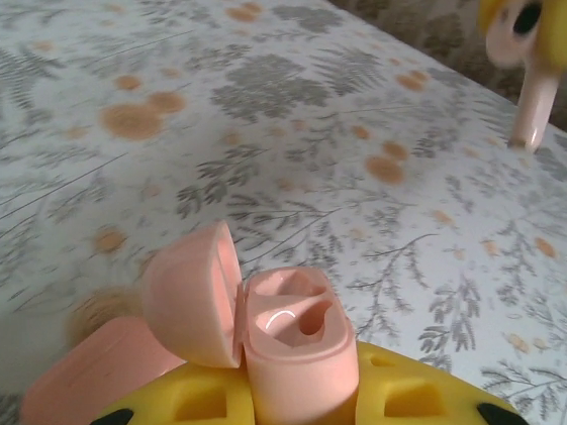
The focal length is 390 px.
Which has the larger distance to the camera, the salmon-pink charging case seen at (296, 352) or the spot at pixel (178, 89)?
the spot at pixel (178, 89)
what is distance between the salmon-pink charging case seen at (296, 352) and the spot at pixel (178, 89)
0.342 m
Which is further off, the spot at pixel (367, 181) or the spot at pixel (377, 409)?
the spot at pixel (367, 181)
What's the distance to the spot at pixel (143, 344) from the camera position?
0.179 m
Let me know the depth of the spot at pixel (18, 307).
0.195 m
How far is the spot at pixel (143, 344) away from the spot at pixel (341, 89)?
0.362 m
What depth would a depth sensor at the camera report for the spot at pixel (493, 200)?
0.379 m
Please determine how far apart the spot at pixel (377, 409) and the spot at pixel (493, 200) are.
0.371 m
